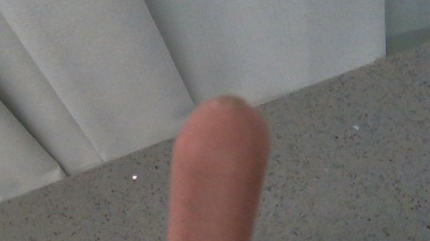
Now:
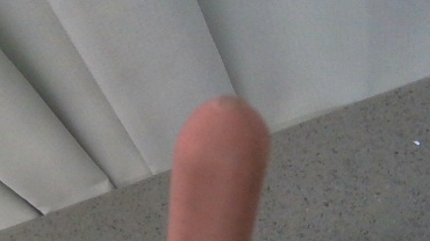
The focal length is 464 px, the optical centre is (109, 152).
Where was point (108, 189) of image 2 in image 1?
[60, 177]
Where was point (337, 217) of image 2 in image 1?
[278, 201]
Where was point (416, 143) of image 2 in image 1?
[355, 127]
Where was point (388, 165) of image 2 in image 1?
[328, 149]
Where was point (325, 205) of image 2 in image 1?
[268, 190]
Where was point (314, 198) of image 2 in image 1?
hidden
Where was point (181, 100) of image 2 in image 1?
[126, 85]
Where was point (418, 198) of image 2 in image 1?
[355, 181]
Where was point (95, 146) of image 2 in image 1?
[45, 134]
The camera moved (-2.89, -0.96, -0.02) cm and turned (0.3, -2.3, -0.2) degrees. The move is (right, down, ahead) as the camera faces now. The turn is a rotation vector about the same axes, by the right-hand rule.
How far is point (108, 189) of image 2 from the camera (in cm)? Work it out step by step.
In image 1: (60, 177)
Lens distortion: small
Corrected for the turn = (60, 177) rotated by (-0.3, 2.3, 0.2) degrees = (79, 179)
Parallax in x = 79 − 108 = -29 px
Pixels from centre = 79 − 109 = -30 px
Depth = (focal length × move right − pixels from centre × move ahead) ÷ parallax = (464 × (-2.89) − (-30) × (-0.02)) ÷ (-29) = (-1340.96 − 0.6) ÷ (-29) = -1341.56 ÷ (-29) = 46.3 cm
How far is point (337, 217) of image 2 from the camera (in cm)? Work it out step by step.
In image 1: (278, 201)
Lens distortion: small
Corrected for the turn = (278, 201) rotated by (-0.3, 2.3, 0.2) degrees = (299, 205)
Parallax in x = 299 − 337 = -38 px
Pixels from centre = 299 − 109 = 190 px
Depth = (focal length × move right − pixels from centre × move ahead) ÷ parallax = (464 × (-2.89) − 190 × (-0.02)) ÷ (-38) = (-1340.96 − (-3.8)) ÷ (-38) = -1337.16 ÷ (-38) = 35.2 cm
